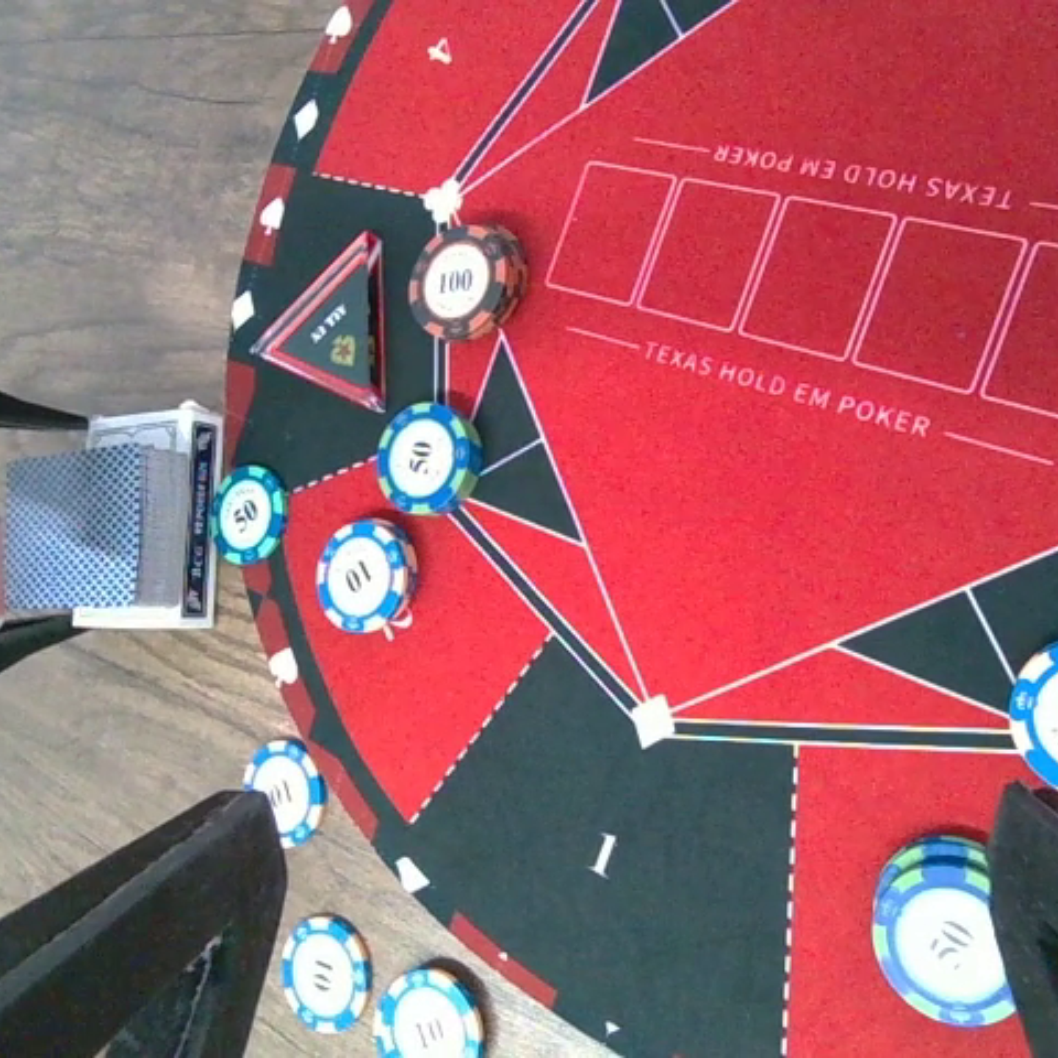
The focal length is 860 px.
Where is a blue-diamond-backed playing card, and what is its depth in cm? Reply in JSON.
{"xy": [73, 501], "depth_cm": 33.9}
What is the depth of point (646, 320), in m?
0.28
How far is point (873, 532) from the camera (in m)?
0.25
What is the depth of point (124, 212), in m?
0.41
